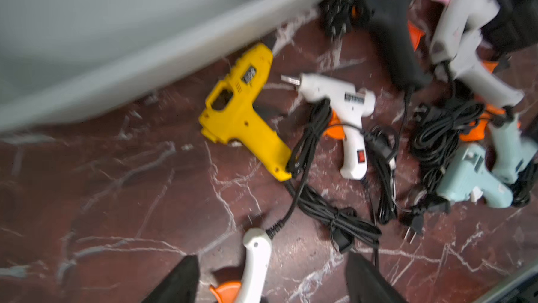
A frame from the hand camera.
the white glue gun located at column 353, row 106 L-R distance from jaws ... 0.10 metres to the right
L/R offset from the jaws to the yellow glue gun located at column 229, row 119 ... 0.04 metres to the left
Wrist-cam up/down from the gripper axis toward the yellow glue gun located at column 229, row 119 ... Up
